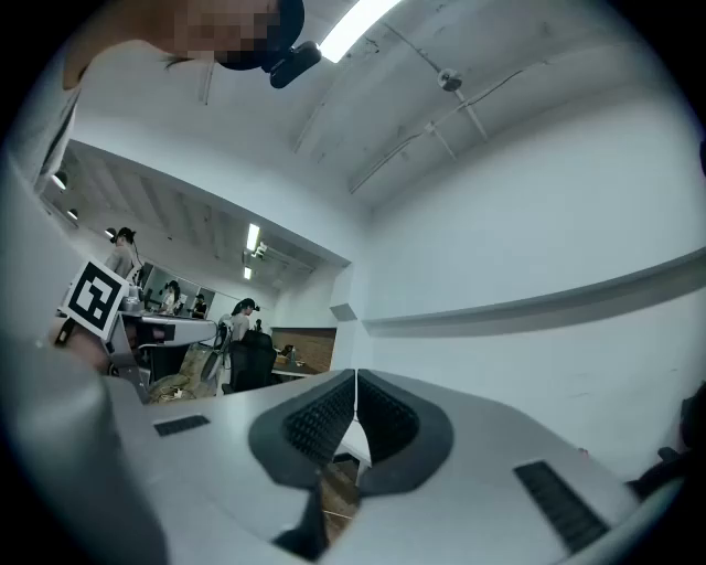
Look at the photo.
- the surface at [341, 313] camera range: 1.92 metres
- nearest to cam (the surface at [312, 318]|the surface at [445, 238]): the surface at [445, 238]
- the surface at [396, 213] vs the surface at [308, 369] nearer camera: the surface at [396, 213]
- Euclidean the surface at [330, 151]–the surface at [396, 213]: 1.25 metres
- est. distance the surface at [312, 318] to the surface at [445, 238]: 2.54 metres
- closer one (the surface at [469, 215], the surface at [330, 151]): the surface at [469, 215]
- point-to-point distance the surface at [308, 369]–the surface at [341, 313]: 1.38 metres
